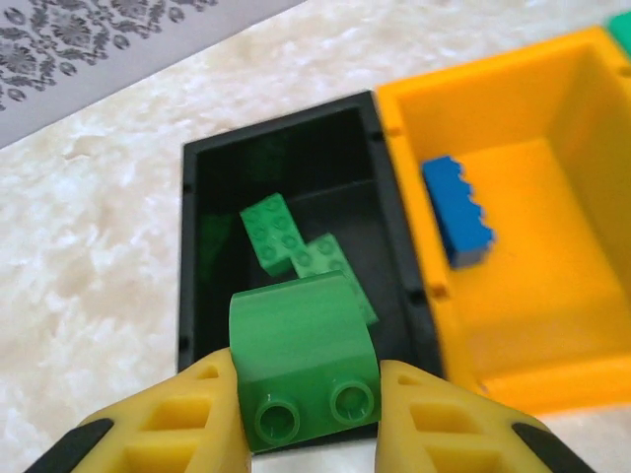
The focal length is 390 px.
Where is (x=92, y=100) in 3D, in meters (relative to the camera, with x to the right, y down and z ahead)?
(-0.232, -0.150, 0.411)

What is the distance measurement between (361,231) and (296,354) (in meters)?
0.188

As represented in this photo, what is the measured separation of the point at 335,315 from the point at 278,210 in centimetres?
18.1

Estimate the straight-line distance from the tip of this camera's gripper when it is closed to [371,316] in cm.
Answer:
13.7

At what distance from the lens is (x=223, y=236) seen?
9.62 inches

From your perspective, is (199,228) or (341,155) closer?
(199,228)

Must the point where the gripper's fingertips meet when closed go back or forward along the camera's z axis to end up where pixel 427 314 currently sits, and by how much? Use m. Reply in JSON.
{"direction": "forward", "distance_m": 0.069}

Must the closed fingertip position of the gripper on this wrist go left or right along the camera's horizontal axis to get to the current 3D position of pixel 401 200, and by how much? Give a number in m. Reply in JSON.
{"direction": "right", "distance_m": 0.044}

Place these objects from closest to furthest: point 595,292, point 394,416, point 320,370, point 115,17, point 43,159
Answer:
point 394,416, point 320,370, point 595,292, point 115,17, point 43,159

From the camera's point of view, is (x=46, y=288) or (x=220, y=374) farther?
(x=46, y=288)

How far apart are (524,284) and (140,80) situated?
0.406 metres

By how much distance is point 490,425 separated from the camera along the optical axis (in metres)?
0.063

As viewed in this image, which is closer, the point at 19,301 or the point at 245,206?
the point at 245,206

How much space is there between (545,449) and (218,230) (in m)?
0.208

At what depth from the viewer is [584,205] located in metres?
0.233

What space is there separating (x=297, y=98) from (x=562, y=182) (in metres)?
0.215

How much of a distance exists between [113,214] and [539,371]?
13.11 inches

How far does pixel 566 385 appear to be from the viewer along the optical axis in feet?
0.559

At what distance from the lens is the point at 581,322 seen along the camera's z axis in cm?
21.3

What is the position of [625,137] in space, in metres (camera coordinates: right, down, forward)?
(0.154, -0.050, 0.187)

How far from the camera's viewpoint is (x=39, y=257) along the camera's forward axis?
0.343 meters

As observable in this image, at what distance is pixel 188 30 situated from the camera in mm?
381

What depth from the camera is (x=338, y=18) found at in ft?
1.202

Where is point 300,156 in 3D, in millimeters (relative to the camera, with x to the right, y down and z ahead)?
(-6, -53, 248)

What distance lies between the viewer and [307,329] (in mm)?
91

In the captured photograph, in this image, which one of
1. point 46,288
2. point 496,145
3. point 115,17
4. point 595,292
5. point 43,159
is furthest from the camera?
point 43,159

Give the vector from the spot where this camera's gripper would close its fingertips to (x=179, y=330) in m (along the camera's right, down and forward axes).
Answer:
(-0.064, 0.011, 0.097)
